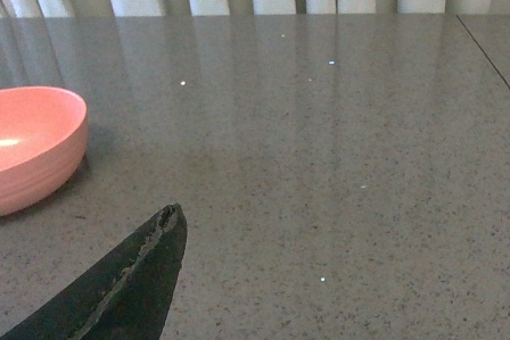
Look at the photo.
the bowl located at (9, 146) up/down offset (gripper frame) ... 14.8 centimetres down
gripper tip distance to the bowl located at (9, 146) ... 39.3 centimetres
